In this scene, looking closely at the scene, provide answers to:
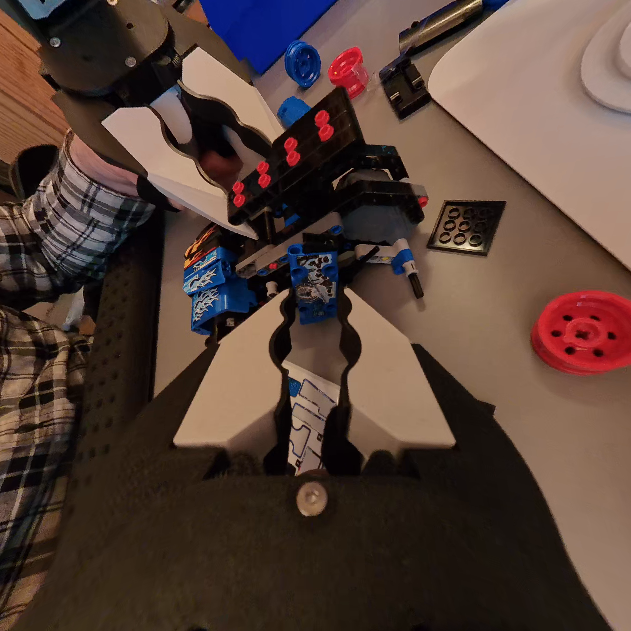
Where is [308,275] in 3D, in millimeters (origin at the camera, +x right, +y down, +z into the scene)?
(-4, -20, 131)

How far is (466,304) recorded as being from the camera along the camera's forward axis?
141 mm

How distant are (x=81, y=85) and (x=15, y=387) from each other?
0.27 metres

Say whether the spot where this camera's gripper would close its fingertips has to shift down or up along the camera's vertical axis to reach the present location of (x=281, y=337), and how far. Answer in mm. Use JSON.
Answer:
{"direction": "down", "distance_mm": 23}

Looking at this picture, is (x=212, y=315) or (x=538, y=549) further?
(x=212, y=315)

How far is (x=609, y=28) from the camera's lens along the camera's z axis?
0.14 m

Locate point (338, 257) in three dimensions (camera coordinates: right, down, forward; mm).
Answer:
(14, -34, 155)

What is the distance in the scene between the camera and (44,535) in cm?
22.8

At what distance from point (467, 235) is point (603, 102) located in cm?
8.3

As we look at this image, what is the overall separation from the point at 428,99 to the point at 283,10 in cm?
23.0

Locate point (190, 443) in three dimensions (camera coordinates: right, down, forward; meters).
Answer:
(-0.029, 0.030, 0.062)

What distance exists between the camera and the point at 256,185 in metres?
0.12

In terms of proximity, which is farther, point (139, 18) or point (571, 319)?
point (139, 18)

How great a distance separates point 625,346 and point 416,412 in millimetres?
93

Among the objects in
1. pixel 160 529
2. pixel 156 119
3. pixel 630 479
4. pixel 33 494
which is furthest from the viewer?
pixel 33 494

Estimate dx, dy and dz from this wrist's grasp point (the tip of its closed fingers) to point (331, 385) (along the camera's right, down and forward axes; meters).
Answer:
(0.009, 0.058, 0.013)

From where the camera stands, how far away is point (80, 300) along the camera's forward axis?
1.71 metres

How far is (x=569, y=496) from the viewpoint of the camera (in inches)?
4.07

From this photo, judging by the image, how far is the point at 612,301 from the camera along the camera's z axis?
0.326ft

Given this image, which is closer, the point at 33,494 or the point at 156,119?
the point at 156,119

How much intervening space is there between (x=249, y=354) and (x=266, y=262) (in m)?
0.07

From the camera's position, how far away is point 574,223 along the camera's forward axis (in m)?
0.13

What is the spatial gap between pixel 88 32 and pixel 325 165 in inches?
6.66

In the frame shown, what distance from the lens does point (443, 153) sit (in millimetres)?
174

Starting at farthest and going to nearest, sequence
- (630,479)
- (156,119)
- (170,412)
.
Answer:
1. (156,119)
2. (630,479)
3. (170,412)

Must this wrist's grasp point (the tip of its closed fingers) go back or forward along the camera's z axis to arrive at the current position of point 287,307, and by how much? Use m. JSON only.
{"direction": "back", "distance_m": 0.035}

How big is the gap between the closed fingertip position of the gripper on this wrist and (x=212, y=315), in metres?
0.06
